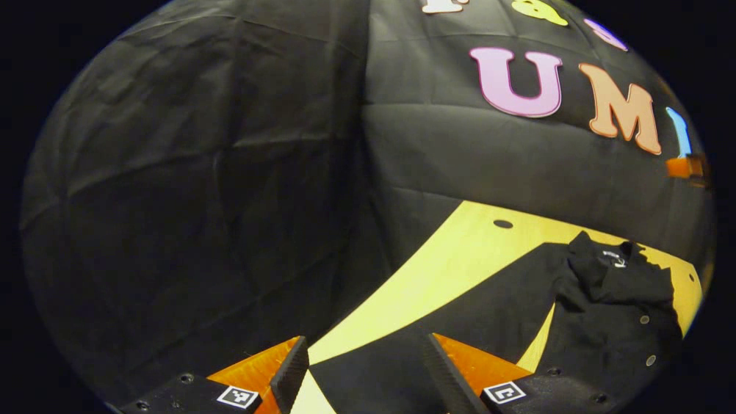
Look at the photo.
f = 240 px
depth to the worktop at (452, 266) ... 34.0 centimeters
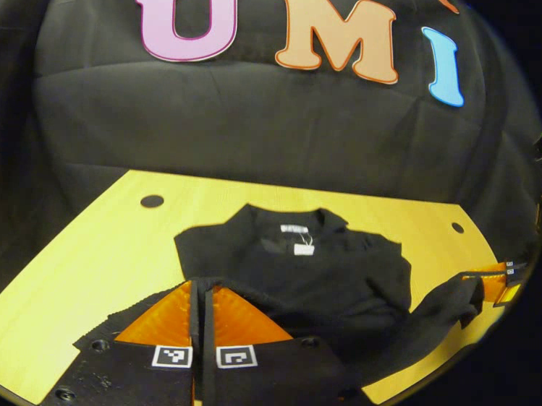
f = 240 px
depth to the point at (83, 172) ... 55.0 centimeters
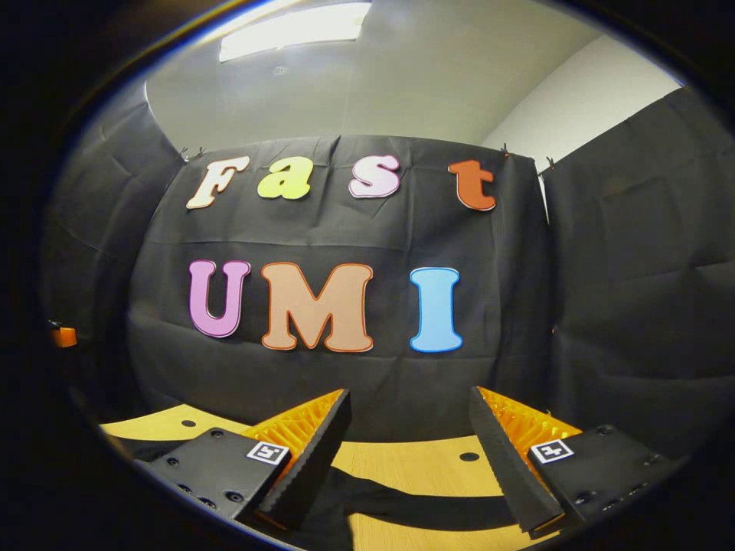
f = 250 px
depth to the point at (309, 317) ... 82.6 centimeters
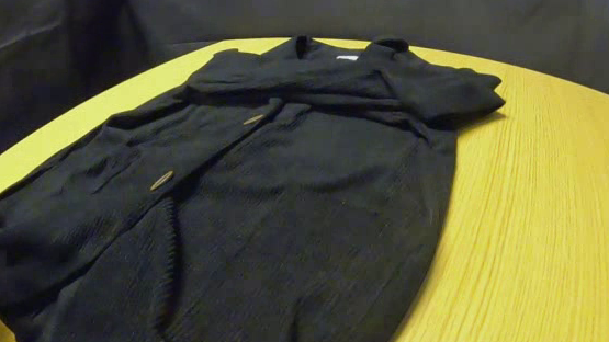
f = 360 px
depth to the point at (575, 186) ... 24.1 centimeters
